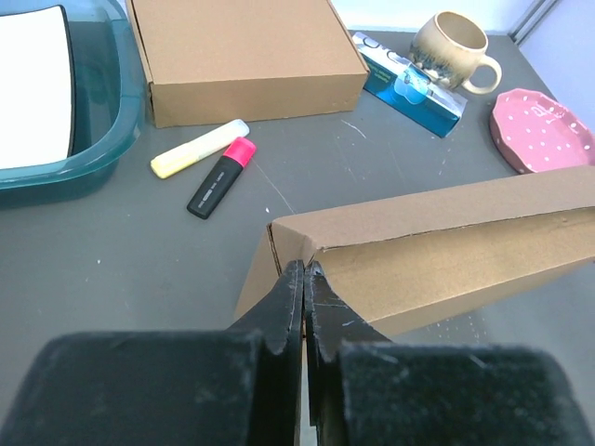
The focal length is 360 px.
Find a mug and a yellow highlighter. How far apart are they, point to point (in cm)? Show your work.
Mug: pixel (449, 46), depth: about 48.5 cm
Yellow highlighter: pixel (201, 148), depth: about 39.2 cm
Difference in the image plane: about 34.5 cm
Depth difference = 48.5 - 39.2 = 9.3 cm
Straight-line distance = sqrt(difference in the image plane^2 + depth difference^2) = sqrt(34.5^2 + 9.3^2) = 35.7 cm
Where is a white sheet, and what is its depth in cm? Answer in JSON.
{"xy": [35, 84], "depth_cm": 33.7}
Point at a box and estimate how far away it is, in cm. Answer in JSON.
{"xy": [258, 59], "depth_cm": 40.8}
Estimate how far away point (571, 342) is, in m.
0.417
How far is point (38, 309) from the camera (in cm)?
29.6
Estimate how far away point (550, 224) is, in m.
0.241
